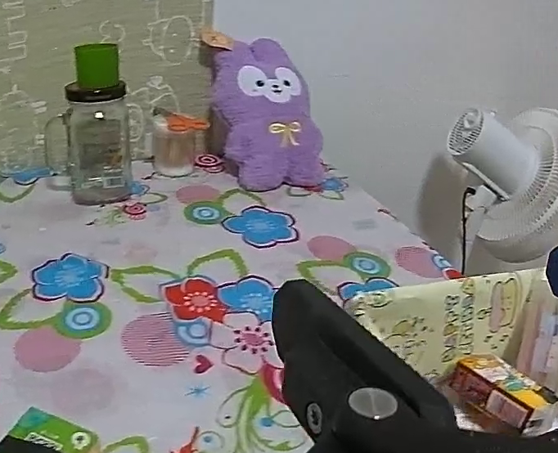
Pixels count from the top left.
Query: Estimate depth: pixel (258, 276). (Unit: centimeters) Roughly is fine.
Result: 47 cm
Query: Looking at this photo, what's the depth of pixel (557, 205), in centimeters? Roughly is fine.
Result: 73 cm
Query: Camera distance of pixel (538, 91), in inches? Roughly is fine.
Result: 40 in
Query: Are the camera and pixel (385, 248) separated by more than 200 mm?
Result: yep
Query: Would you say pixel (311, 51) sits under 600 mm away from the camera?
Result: nope
